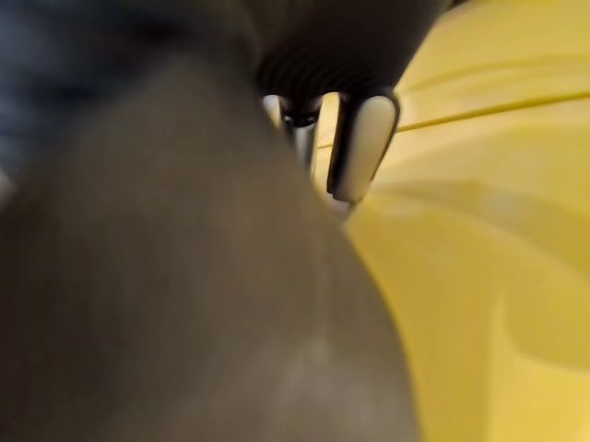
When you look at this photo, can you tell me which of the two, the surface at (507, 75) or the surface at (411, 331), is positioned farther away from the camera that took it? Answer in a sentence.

It would be the surface at (507, 75).

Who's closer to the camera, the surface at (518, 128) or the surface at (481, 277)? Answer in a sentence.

The surface at (481, 277) is nearer.

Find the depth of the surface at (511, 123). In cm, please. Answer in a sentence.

The camera is 13.1 cm from the surface at (511, 123).

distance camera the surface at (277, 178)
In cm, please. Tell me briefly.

Roughly 6.4 cm from the viewpoint.

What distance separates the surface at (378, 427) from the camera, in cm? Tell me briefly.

Close to 7.6 cm.

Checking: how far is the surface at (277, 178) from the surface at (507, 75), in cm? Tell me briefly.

approx 16.1 cm

